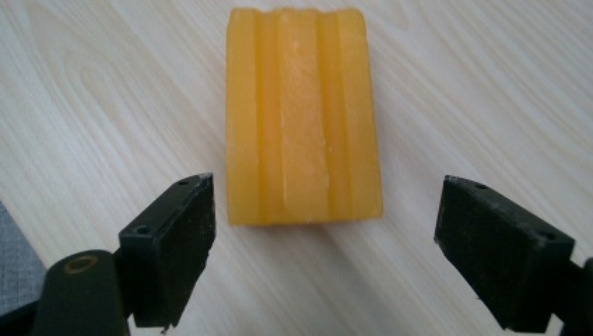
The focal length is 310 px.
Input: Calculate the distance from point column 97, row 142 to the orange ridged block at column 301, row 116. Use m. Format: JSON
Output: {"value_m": 0.114}
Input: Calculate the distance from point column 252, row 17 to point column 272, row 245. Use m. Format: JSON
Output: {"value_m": 0.116}
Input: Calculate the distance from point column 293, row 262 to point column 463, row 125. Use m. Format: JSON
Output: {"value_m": 0.124}
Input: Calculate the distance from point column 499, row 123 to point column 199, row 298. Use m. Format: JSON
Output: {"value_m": 0.193}
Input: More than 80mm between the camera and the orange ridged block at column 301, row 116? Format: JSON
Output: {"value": true}
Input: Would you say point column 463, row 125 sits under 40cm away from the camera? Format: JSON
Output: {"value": true}
